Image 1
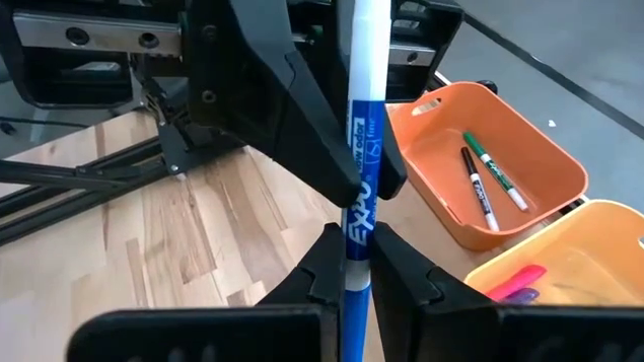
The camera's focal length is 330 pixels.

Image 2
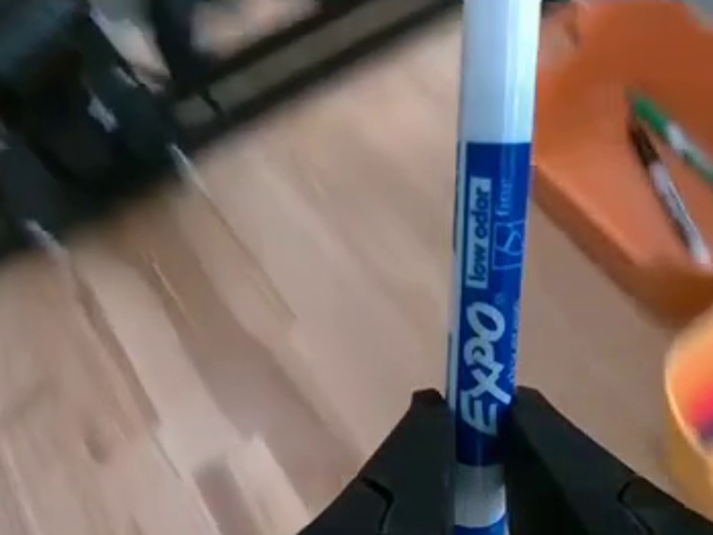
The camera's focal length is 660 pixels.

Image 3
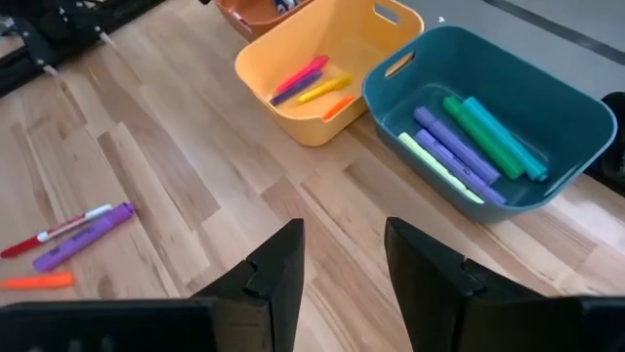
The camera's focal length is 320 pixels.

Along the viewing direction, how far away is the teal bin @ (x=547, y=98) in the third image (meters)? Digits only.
0.313
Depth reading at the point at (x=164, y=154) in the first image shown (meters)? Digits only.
0.486
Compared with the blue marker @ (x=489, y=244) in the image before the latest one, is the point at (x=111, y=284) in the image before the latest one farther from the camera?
yes
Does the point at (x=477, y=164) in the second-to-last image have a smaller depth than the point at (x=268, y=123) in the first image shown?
yes
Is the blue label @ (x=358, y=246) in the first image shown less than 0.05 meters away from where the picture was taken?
no
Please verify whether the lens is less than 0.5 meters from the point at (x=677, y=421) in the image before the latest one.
yes
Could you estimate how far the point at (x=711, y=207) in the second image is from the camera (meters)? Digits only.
0.413
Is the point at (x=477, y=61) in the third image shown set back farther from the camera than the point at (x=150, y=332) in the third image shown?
yes
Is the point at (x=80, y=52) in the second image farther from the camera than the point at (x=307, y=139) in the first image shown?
yes
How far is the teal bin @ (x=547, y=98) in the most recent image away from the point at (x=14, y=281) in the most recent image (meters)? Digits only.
0.622
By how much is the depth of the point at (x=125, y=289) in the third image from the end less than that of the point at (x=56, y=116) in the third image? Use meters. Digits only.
0.093
